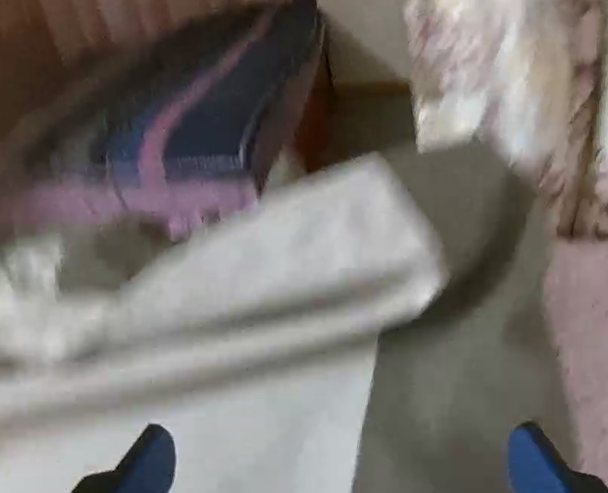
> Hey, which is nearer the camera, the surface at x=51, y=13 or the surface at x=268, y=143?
the surface at x=268, y=143
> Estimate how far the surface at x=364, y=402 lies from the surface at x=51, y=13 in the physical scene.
3.81 metres
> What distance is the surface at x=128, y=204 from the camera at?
1.34 metres
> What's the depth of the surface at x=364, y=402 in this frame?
0.22 metres
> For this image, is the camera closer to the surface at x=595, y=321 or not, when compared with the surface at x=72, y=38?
yes
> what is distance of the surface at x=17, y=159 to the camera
1.51 metres
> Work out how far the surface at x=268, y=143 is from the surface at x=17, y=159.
1.02 metres
